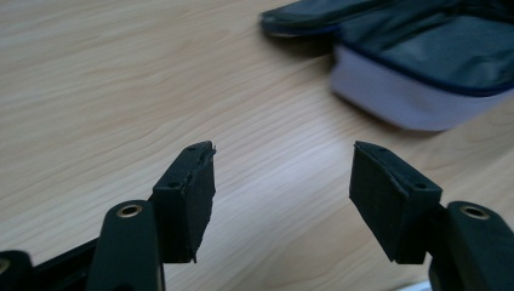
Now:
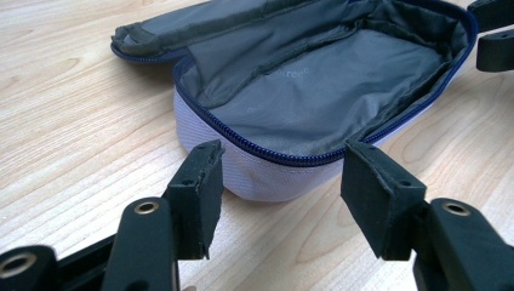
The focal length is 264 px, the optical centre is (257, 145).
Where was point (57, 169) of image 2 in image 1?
[237, 100]
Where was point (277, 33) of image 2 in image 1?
[395, 13]
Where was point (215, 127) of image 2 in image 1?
[384, 64]
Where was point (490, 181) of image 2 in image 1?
out of view
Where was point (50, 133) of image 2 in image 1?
[225, 78]
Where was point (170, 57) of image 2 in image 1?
[322, 24]
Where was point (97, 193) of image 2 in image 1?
[271, 117]
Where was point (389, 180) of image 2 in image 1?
on the gripper
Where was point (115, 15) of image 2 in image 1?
[246, 0]
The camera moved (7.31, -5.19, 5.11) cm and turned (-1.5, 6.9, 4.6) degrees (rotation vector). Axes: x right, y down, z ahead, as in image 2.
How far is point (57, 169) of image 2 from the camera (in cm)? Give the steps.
Match in image 1: (237, 100)
Lens distortion: small
Corrected for the turn = (237, 100) rotated by (1.5, -6.9, -4.6) degrees = (200, 95)
Shift in x = 200 - 57 = 143 px
Pixels from centre = 200 - 257 = -57 px
Depth = (focal length · move right - pixels from centre · move ahead) / shift = (264 · 7.31 - (-57) · 5.11) / 143 = (1929.84 - (-291.27)) / 143 = 2221.11 / 143 = 15.5 cm
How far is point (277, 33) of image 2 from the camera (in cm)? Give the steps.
Match in image 1: (395, 13)
Lens distortion: small
Corrected for the turn = (395, 13) rotated by (1.5, -6.9, -4.6) degrees = (348, 2)
Shift in x = 348 - 277 = 71 px
Pixels from centre = 348 - 257 = 91 px
Depth = (focal length · move right - pixels from centre · move ahead) / shift = (264 · 7.31 - 91 · 5.11) / 71 = (1929.84 - 465.01) / 71 = 1464.83 / 71 = 20.6 cm
